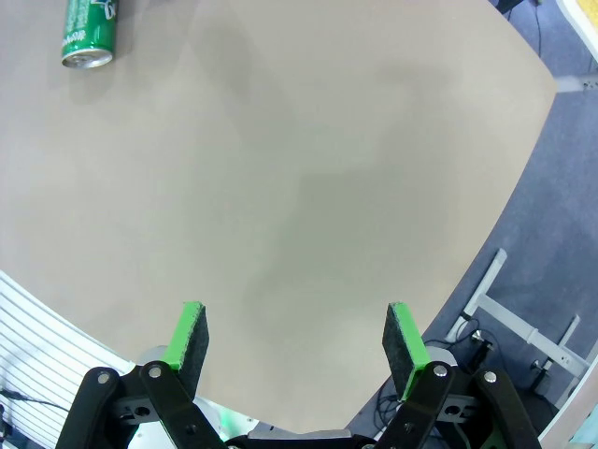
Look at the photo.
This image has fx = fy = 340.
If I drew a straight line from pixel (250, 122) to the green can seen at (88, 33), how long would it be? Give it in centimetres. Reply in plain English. The straight-line distance between pixel (250, 122) and the green can seen at (88, 33) is 17.6 cm.
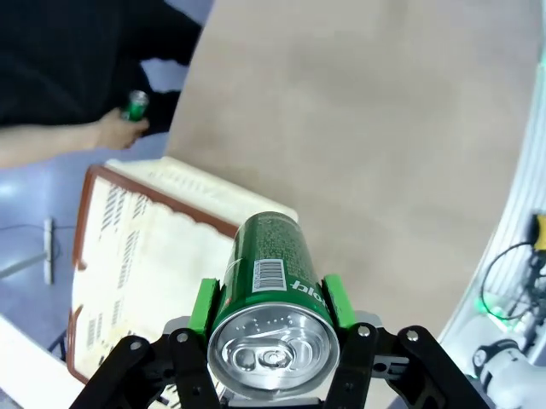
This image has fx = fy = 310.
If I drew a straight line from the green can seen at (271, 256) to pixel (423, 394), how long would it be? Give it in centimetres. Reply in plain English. The straight-line distance between the green can seen at (271, 256) and pixel (423, 394) is 8.7 cm.
